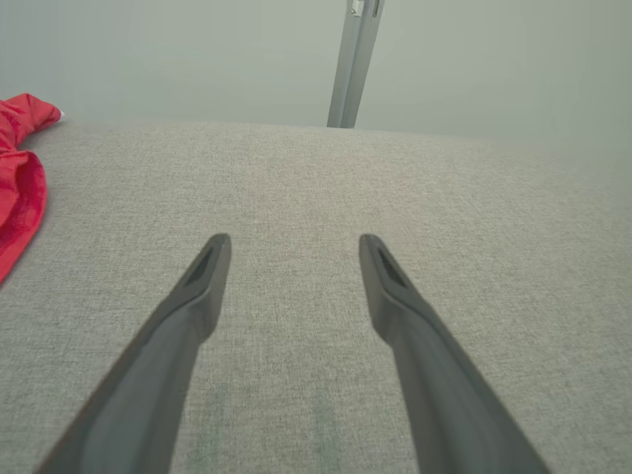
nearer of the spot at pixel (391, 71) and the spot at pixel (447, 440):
spot at pixel (447, 440)
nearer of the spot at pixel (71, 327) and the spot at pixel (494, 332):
spot at pixel (71, 327)
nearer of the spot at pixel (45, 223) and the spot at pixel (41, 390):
spot at pixel (41, 390)
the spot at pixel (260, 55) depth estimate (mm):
602
